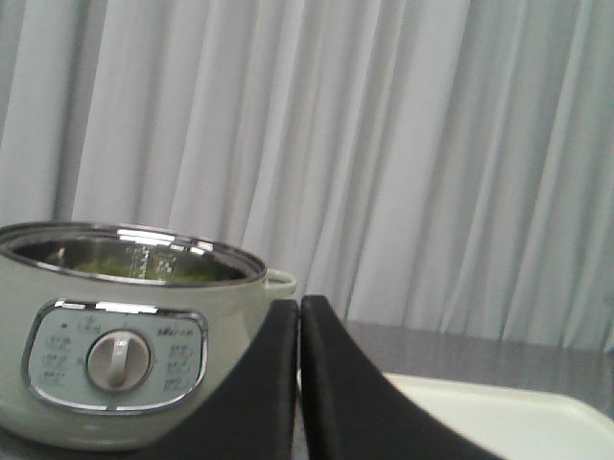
[request] camera to the spot at (109, 171) distance pls
Round it.
[reply] 0.74 metres
[request] How far away from the viewer does the spot at (576, 75) sit? Round it.
[reply] 0.86 metres
[request] what is distance of the spot at (582, 207) to the camera
Round it.
[reply] 0.92 metres
[request] Would you say the spot at (191, 320) or the spot at (104, 164) is farther from the camera?
[reply] the spot at (104, 164)
[request] please estimate depth for the spot at (328, 252)
Round it.
[reply] 0.81 metres
[request] What depth would a depth sensor at the camera report for the spot at (313, 95)? Round it.
[reply] 0.80 metres
